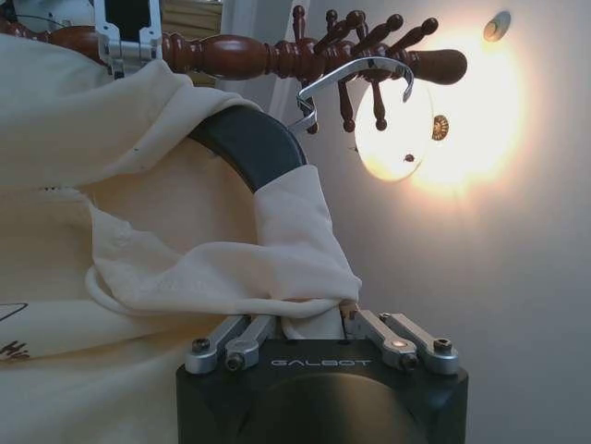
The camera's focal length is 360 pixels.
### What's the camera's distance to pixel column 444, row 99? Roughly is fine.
2.0 m

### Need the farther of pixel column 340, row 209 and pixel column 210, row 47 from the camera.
pixel column 340, row 209

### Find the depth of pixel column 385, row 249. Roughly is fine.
2.6 m

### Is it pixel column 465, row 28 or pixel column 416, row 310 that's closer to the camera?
pixel column 465, row 28

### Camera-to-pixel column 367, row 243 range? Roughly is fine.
2.7 m

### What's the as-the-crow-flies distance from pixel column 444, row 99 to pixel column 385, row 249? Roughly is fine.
1.1 m

